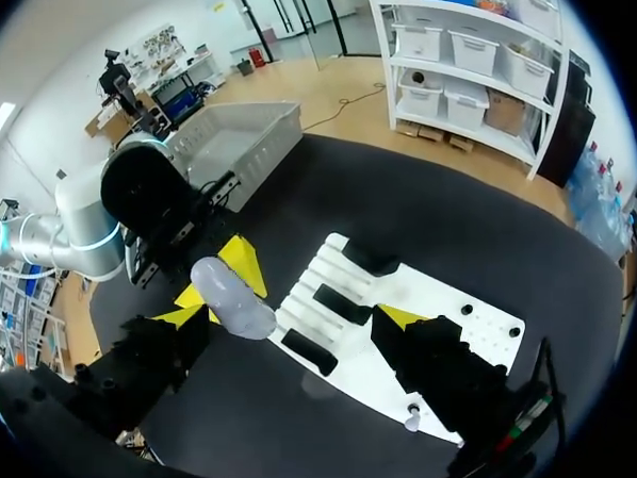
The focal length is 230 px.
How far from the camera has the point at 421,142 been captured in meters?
1.368

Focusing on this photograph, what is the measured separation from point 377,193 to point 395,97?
1.389 m

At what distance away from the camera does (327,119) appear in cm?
171.8

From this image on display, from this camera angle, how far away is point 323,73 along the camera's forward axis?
89.14 inches

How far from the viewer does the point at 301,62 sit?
270.2 centimetres

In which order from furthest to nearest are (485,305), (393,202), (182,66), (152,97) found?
(182,66) > (152,97) > (393,202) > (485,305)

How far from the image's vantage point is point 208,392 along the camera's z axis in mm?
225

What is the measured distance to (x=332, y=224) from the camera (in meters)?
0.310

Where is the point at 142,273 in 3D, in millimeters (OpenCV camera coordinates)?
(-153, 32, 152)

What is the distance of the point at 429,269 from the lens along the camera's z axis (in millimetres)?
248

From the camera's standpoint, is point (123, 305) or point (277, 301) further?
point (123, 305)

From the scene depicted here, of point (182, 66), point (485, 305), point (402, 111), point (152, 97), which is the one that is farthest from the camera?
point (182, 66)

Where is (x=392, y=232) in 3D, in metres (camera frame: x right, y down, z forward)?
(0.097, -0.008, 0.284)

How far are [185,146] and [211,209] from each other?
47.2 centimetres

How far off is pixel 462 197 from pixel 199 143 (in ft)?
2.041

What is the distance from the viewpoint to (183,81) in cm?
250.5

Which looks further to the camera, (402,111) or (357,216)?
(402,111)

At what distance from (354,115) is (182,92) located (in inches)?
113.14

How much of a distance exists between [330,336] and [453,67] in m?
1.429

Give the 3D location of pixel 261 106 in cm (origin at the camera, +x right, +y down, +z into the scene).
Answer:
(-12.0, -28.9, 42.0)

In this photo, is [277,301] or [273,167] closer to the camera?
[277,301]

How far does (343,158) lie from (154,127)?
6.941 feet

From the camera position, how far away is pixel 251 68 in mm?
2993
